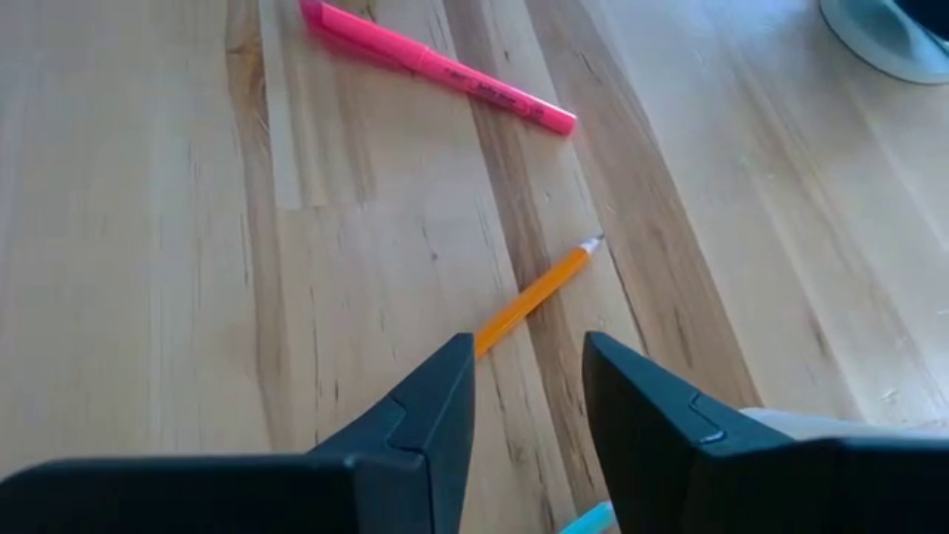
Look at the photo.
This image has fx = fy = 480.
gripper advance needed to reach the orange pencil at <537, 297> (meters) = 0.077
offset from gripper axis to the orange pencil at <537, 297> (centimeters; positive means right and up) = 1.2, -2.1
